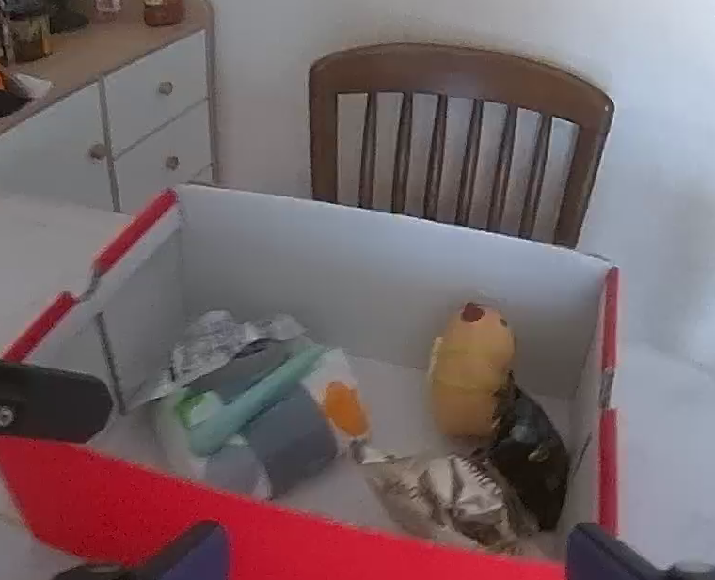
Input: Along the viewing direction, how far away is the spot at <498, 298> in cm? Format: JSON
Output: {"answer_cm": 41.0}
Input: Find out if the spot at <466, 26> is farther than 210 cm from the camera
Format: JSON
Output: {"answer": false}
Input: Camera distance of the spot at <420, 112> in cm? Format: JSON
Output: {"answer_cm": 107.5}
